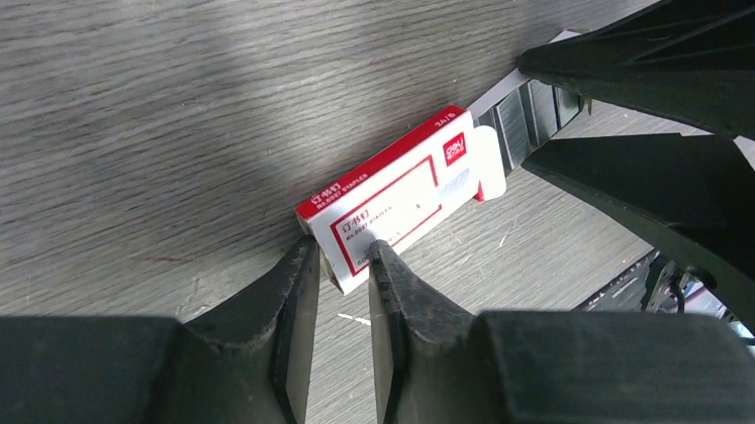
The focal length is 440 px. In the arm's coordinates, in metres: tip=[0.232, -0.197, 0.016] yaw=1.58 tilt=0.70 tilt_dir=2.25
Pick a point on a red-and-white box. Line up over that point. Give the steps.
Red-and-white box: at (386, 203)
Going straight down, the gripper lands at: (339, 245)
Error right in the image ≈ 0.017 m
Error up in the image ≈ 0.013 m
Image right, in the arm's axes = (cos(yaw), sin(yaw)) = (cos(1.58), sin(1.58)) = (-0.009, 1.000)
Image up, in the arm's axes = (-sin(yaw), cos(yaw)) = (-1.000, -0.009)
Move = error right · image right + error up · image up = 0.017 · (-0.009, 1.000) + 0.013 · (-1.000, -0.009) = (-0.013, 0.017) m
Target = tip + move = (0.232, -0.197) + (-0.013, 0.017) = (0.219, -0.180) m
Distance to move = √((-0.013)² + 0.017²) = 0.021 m
Lined up before the move (within 0.02 m)? 0.021 ≥ 0.02, so no
